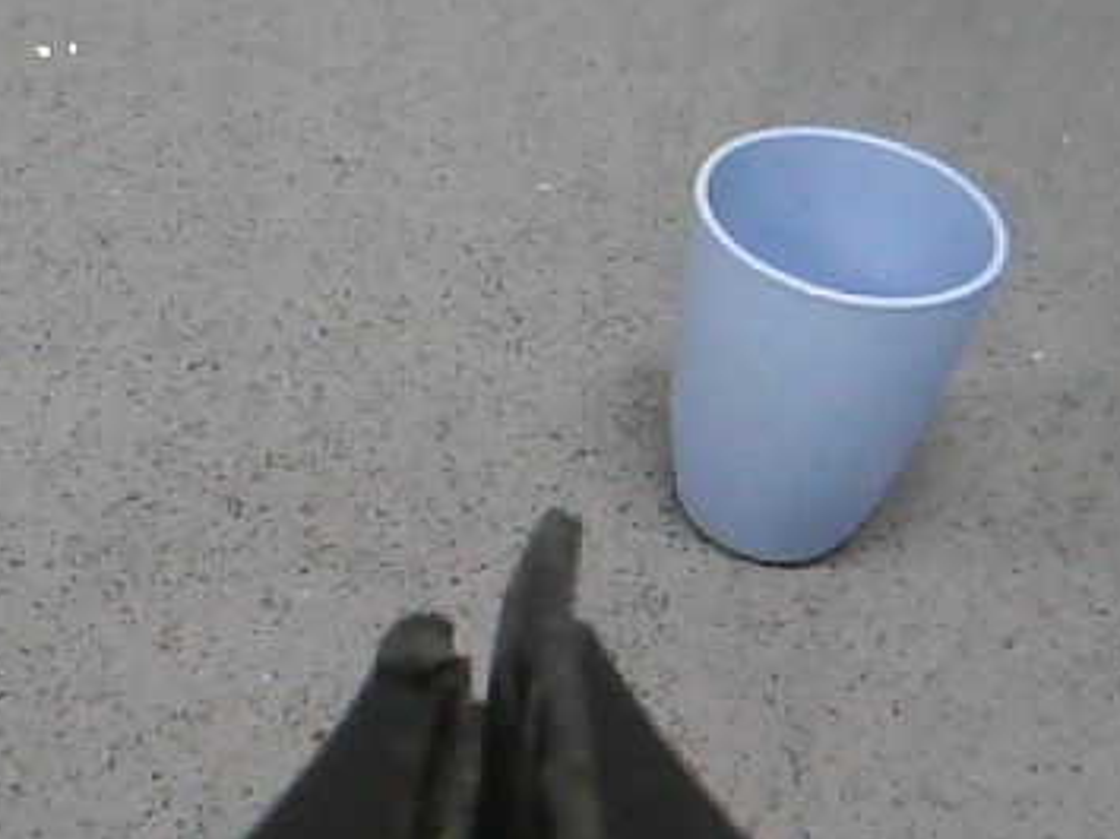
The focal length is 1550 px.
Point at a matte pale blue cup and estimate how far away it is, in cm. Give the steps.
Pixel: (846, 258)
Opposite edges: (812, 557), (862, 136)
Span in pixels = √((862 − 812)² + (557 − 136)²) = 424 px
True span ≈ 11.6 cm
Distance = focal length × true span ÷ span in pixels = 1550 × 11.6 ÷ 424 = 42.4 cm
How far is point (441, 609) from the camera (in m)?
0.41
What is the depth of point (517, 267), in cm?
53.7
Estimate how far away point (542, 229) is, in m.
0.56
